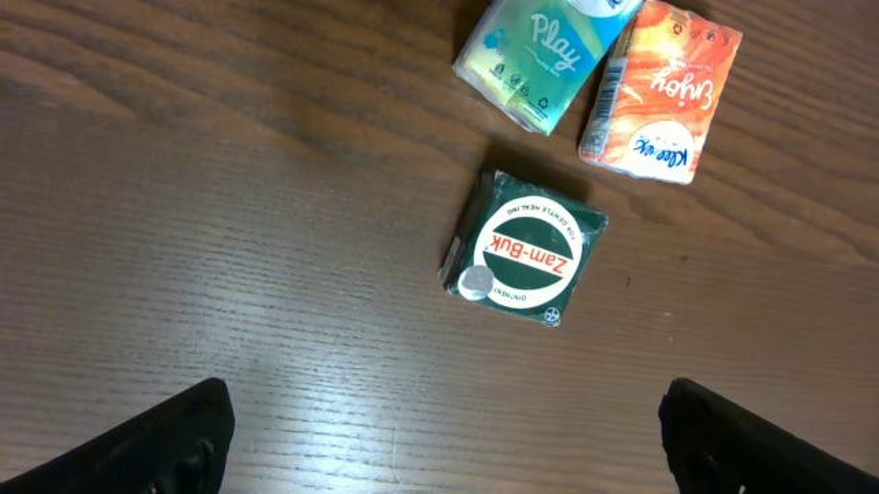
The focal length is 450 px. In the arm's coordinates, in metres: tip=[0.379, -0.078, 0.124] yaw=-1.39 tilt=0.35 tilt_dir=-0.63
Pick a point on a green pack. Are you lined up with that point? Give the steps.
Green pack: pixel (529, 232)
Going straight down, the gripper lands at: (372, 258)
Gap right in the picture ≈ 0.068 m
Gap up in the picture ≈ 0.016 m
Picture right, in the arm's axes = (cos(yaw), sin(yaw)) = (cos(-1.39), sin(-1.39)) = (0.180, -0.984)
Picture up, in the arm's axes = (-sin(yaw), cos(yaw)) = (0.984, 0.180)
Move = gap right × picture right + gap up × picture up = 0.068 × (0.180, -0.984) + 0.016 × (0.984, 0.180) = (0.028, -0.064) m
Target = tip + move = (0.379, -0.078) + (0.028, -0.064) = (0.407, -0.142) m
Distance to move = √(0.028² + (-0.064)²) = 0.070 m
Lined up (within 0.02 m)? 0.070 ≥ 0.02, so no
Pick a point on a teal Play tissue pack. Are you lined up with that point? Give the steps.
Teal Play tissue pack: pixel (541, 40)
Going straight down, the gripper lands at: (372, 258)
Gap right in the picture ≈ 0.067 m
Gap up in the picture ≈ 0.098 m
Picture right, in the arm's axes = (cos(yaw), sin(yaw)) = (cos(-1.39), sin(-1.39)) = (0.180, -0.984)
Picture up, in the arm's axes = (-sin(yaw), cos(yaw)) = (0.984, 0.180)
Move = gap right × picture right + gap up × picture up = 0.067 × (0.180, -0.984) + 0.098 × (0.984, 0.180) = (0.108, -0.048) m
Target = tip + move = (0.379, -0.078) + (0.108, -0.048) = (0.487, -0.126) m
Distance to move = √(0.108² + (-0.048)²) = 0.118 m
Lined up (within 0.02 m)? 0.118 ≥ 0.02, so no
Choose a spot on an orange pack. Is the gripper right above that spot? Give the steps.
Orange pack: pixel (669, 62)
Going straight down, the gripper lands at: (372, 258)
Gap right in the picture ≈ 0.131 m
Gap up in the picture ≈ 0.093 m
Picture right, in the arm's axes = (cos(yaw), sin(yaw)) = (cos(-1.39), sin(-1.39)) = (0.180, -0.984)
Picture up, in the arm's axes = (-sin(yaw), cos(yaw)) = (0.984, 0.180)
Move = gap right × picture right + gap up × picture up = 0.131 × (0.180, -0.984) + 0.093 × (0.984, 0.180) = (0.115, -0.112) m
Target = tip + move = (0.379, -0.078) + (0.115, -0.112) = (0.494, -0.190) m
Distance to move = √(0.115² + (-0.112)²) = 0.161 m
Lined up (within 0.02 m)? 0.161 ≥ 0.02, so no
